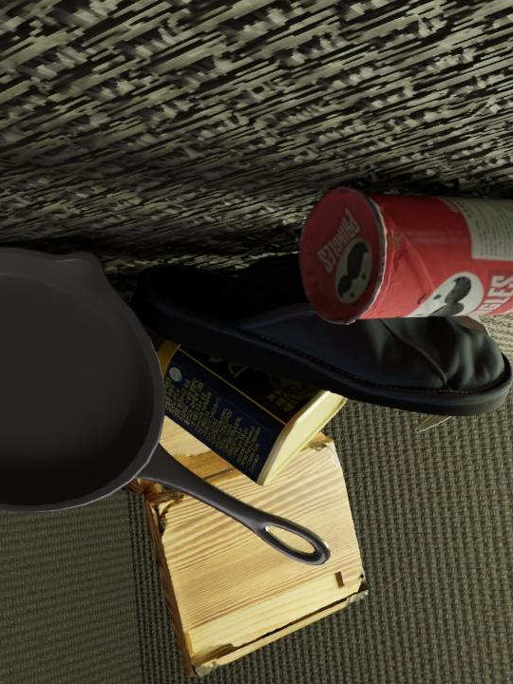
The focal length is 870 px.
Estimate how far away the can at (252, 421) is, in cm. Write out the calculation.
Opposite edges: (158, 345), (345, 404)
Real size ~ 14.1 cm
Size in the image = sqrt((345 - 158)**2 + (404 - 345)**2) = 196 px
Depth = focal length * real size / size in the image = 870 * 14.1 / 196 = 62.6 cm
